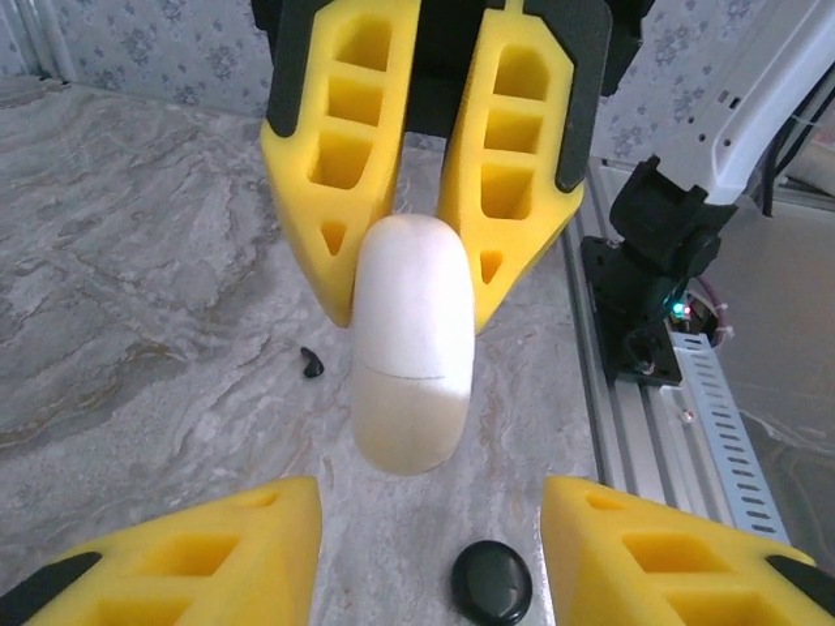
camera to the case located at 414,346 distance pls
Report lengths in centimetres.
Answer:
7.7 centimetres
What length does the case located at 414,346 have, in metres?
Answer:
0.045 metres
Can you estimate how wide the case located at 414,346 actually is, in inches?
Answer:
0.8 inches
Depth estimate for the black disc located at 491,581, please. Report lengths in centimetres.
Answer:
30.4 centimetres
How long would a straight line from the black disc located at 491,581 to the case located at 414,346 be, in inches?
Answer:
11.0 inches
